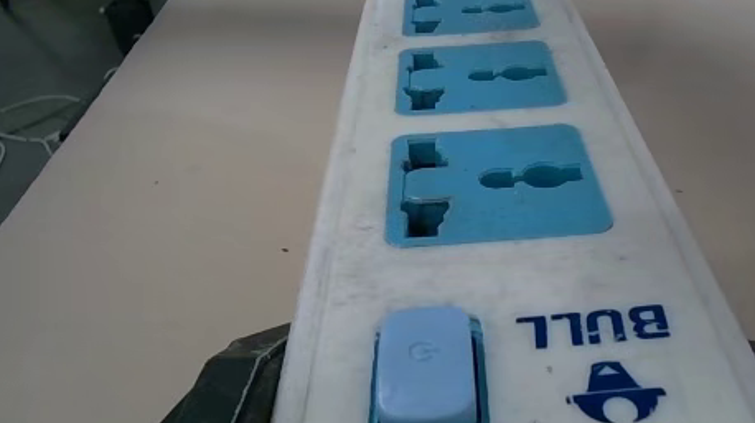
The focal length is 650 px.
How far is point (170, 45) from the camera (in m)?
0.273
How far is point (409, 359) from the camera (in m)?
0.068
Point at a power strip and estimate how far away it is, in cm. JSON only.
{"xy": [529, 417], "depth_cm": 6.6}
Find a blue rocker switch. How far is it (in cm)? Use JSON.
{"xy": [426, 400], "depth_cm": 6.4}
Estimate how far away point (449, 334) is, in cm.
7.0
